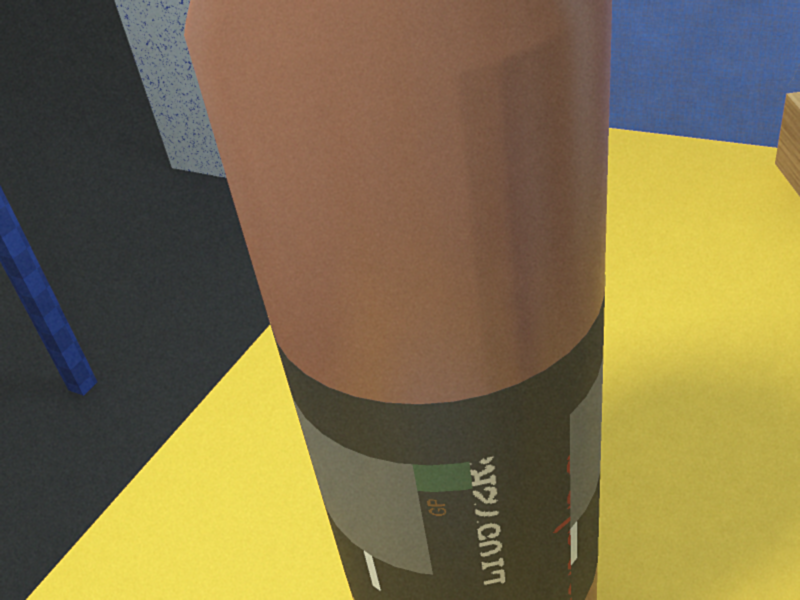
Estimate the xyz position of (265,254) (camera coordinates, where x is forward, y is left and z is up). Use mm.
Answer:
(186, 29, 10)

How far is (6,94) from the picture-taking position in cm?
283.7

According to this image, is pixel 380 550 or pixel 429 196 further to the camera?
pixel 380 550

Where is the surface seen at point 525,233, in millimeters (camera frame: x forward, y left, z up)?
(170, -25, 13)

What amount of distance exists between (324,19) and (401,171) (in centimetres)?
2.9

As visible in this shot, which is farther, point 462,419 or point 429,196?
point 462,419

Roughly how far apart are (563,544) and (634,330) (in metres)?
0.204

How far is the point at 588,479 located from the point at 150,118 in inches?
98.93

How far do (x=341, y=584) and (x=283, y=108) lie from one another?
236 millimetres

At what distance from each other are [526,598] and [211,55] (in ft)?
0.571

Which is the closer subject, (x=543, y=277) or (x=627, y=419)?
(x=543, y=277)

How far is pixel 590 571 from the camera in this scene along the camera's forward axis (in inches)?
10.72

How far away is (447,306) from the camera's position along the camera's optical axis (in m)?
0.175

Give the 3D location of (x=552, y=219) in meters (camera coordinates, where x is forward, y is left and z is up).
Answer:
(0.172, -0.031, 0.016)

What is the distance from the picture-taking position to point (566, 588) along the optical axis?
0.258m

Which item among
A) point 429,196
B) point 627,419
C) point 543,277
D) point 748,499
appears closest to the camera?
point 429,196

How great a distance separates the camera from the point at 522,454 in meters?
0.209

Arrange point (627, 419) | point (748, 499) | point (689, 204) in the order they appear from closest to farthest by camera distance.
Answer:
point (748, 499)
point (627, 419)
point (689, 204)

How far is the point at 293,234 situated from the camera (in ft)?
0.566

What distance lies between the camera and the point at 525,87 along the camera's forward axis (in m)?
0.151

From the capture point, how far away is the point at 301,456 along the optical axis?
0.391 metres

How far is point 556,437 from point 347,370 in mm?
58

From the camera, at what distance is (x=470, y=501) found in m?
0.215
